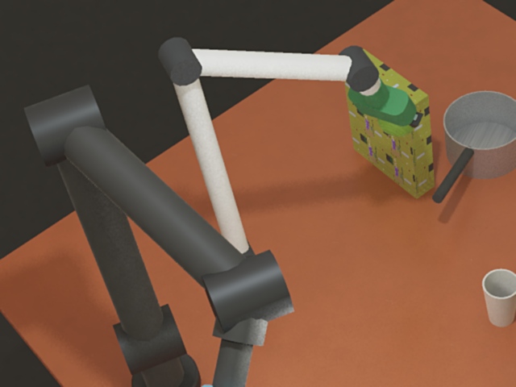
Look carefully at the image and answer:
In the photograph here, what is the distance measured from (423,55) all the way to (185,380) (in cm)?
100.6

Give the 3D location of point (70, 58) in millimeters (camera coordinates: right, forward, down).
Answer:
(-657, 4346, -473)

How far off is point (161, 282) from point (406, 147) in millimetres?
574

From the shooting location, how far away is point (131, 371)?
223.7 centimetres

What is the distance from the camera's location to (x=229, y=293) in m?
1.78

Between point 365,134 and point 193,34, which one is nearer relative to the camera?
point 365,134

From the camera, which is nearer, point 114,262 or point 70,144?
point 70,144

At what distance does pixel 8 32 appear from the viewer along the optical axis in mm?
4491

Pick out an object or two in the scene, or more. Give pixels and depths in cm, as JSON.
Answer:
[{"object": "cup", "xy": [500, 296], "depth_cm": 237.2}]

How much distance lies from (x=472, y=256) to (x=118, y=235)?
782 millimetres

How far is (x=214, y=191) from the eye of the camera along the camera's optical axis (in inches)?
88.01

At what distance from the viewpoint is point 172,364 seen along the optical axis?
229.9 cm

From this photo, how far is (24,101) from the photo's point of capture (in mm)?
4235

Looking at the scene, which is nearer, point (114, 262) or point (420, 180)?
point (114, 262)

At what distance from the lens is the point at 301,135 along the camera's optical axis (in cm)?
277.4

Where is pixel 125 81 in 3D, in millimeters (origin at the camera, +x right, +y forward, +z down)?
(-452, 4224, -380)

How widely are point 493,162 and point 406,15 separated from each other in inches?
22.20

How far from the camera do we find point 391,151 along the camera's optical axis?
2572 mm
